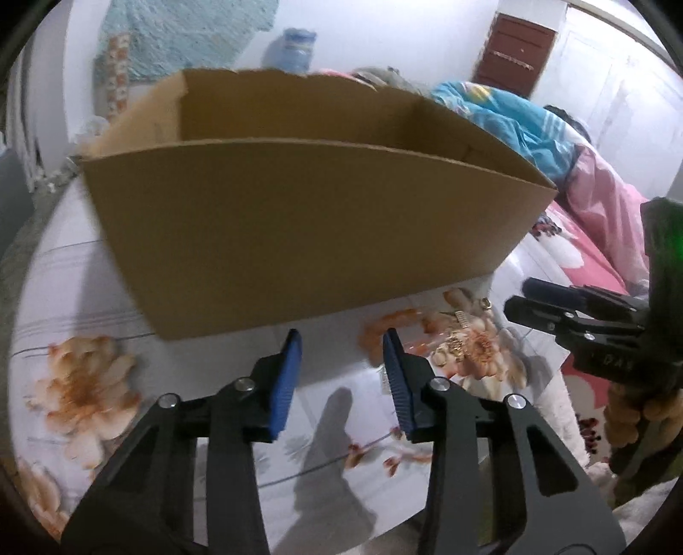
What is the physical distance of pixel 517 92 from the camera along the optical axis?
1.84m

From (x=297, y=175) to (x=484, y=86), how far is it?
1.02 meters

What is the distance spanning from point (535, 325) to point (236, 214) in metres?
0.19

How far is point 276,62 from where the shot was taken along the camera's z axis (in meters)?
1.44

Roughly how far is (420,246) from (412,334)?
68 millimetres

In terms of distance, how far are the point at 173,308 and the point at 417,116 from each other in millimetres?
351

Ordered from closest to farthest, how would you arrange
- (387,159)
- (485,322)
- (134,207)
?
(134,207) → (387,159) → (485,322)

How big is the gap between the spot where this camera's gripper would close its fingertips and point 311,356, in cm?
3.0

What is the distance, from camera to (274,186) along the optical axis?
3.06 inches

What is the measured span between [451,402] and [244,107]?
0.958ft

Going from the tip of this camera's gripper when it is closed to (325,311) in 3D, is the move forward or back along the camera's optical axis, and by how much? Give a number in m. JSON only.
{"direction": "forward", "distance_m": 0.034}

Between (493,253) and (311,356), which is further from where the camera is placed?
(493,253)

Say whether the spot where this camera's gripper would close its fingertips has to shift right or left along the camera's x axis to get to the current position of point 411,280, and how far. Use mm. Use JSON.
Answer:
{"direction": "right", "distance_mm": 47}

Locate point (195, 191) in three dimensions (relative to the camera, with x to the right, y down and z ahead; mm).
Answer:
(-45, -24, 67)

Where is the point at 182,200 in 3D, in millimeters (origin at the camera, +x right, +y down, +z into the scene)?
(-50, -22, 68)

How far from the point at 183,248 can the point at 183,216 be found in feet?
0.05

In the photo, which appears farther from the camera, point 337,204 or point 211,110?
point 211,110

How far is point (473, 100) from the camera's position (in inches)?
26.83

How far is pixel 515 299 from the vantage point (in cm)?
15.8

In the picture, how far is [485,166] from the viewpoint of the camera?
0.24 meters

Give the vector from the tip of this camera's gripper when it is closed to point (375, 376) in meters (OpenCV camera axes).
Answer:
(0.019, 0.028, 0.019)

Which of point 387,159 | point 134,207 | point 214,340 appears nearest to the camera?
point 134,207

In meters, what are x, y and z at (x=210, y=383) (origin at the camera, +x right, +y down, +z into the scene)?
(-0.073, 0.061, 0.121)

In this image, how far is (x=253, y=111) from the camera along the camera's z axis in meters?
0.23

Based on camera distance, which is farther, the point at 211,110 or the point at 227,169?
the point at 211,110

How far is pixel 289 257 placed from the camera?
0.11 metres

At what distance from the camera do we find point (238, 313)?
130 mm
